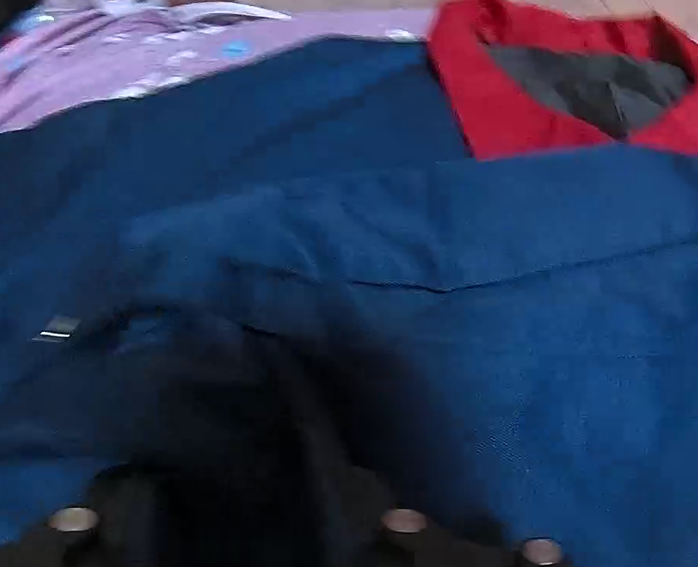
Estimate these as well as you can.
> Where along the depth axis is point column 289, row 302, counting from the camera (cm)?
15.9 centimeters
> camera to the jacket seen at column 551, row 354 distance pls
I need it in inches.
5.9 inches
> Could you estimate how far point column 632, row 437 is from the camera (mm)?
130 millimeters
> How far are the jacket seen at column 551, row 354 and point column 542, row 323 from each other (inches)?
0.5 inches
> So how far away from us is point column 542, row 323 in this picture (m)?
0.157 meters
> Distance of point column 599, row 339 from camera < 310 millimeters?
yes
